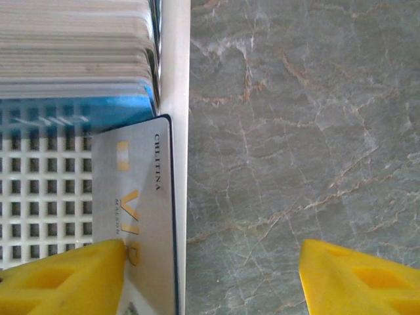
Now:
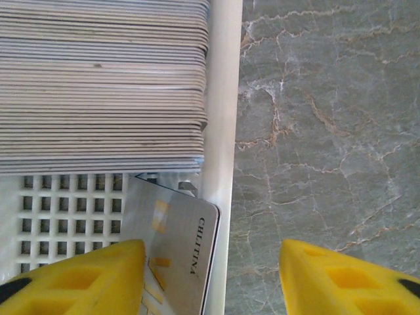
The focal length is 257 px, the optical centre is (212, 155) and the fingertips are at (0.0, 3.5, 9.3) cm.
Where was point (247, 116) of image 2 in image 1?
[219, 73]
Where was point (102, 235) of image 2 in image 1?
[74, 194]
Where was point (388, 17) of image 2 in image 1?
out of view
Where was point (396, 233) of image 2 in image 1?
[375, 184]
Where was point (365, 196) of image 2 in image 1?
[342, 149]
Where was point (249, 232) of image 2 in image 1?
[228, 188]
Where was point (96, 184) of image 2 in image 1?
[66, 144]
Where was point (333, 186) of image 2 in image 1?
[310, 139]
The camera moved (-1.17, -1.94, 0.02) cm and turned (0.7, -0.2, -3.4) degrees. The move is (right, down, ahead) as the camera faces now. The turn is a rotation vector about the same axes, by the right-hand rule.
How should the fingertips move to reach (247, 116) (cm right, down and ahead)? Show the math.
Match in image 1: (219, 73)
Lens distortion: small
Corrected for the turn = (219, 73) rotated by (-0.7, 0.2, 3.4) degrees = (225, 77)
Parallax in y = 77 - 116 = -39 px
Pixels from centre = 77 - 155 = -78 px
Depth = (focal length * move down - pixels from centre * move ahead) / parallax = (257 * (-1.94) - (-78) * 0.02) / (-39) = (-498.58 - (-1.56)) / (-39) = -497.02 / (-39) = 12.7 cm
Right of the camera = (x - centre x) * depth / focal length = (247 - 212) * 12.7 / 257 = 1.7 cm
Down from the camera = (y - centre y) * depth / focal length = (116 - 155) * 12.7 / 257 = -1.9 cm
From the fingertips = (right, down, depth) - fingertips = (1.7, -1.9, 12.7) - (0.0, 3.5, 9.3) = (1.7, -5.4, 3.4) cm
Would the fingertips close on that exact spot? no
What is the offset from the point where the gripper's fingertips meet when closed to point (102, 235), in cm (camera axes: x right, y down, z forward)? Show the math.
Match in image 1: (74, 194)
Lens distortion: small
Corrected for the turn = (74, 194) rotated by (-0.7, 0.2, 3.4) degrees = (73, 189)
Parallax in y = 189 - 235 = -46 px
Pixels from centre = 189 - 155 = 34 px
Depth = (focal length * move down - pixels from centre * move ahead) / parallax = (257 * (-1.94) - 34 * 0.02) / (-46) = (-498.58 - 0.68) / (-46) = -499.26 / (-46) = 10.9 cm
Right of the camera = (x - centre x) * depth / focal length = (102 - 212) * 10.9 / 257 = -4.7 cm
Down from the camera = (y - centre y) * depth / focal length = (235 - 155) * 10.9 / 257 = 3.4 cm
From the fingertips = (right, down, depth) - fingertips = (-4.7, 3.4, 10.9) - (0.0, 3.5, 9.3) = (-4.7, -0.1, 1.6) cm
Would the fingertips close on that exact spot? maybe
